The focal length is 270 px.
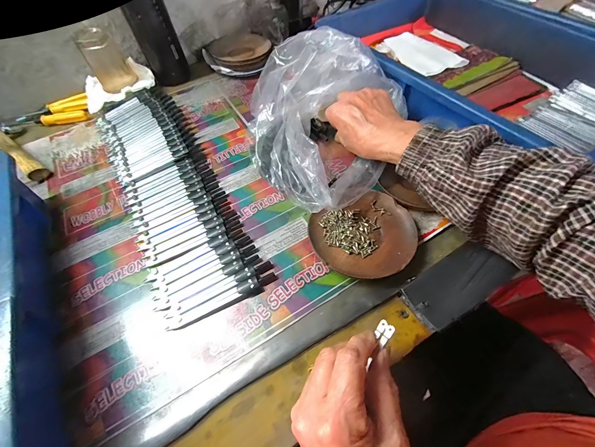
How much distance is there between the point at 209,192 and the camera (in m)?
0.350

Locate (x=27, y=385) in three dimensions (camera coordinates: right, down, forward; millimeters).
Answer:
(-192, 115, 192)

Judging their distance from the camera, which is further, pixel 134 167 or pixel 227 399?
pixel 134 167

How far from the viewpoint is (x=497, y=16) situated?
1.541 ft

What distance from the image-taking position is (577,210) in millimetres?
203

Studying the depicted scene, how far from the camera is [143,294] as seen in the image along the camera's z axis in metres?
0.288

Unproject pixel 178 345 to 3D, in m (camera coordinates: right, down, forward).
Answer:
(-0.113, 0.116, 0.257)

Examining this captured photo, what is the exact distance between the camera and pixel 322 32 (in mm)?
337

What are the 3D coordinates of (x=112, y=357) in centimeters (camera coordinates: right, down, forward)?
(-17.5, 12.7, 25.5)

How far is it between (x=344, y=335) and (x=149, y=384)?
18.1cm

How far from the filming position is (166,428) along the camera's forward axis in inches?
8.64

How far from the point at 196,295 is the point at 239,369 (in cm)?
8.6

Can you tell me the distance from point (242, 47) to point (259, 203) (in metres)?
0.369

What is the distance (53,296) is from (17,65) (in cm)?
39.3

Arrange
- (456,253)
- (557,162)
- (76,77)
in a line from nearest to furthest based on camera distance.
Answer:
1. (557,162)
2. (456,253)
3. (76,77)

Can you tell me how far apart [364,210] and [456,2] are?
49.3cm

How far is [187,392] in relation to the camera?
236 millimetres

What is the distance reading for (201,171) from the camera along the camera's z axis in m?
0.376

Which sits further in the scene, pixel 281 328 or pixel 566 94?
pixel 566 94

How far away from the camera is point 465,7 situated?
502mm

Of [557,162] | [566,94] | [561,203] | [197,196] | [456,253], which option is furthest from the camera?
[566,94]

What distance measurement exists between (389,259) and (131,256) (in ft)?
0.944

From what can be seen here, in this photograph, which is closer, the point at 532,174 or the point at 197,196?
the point at 532,174
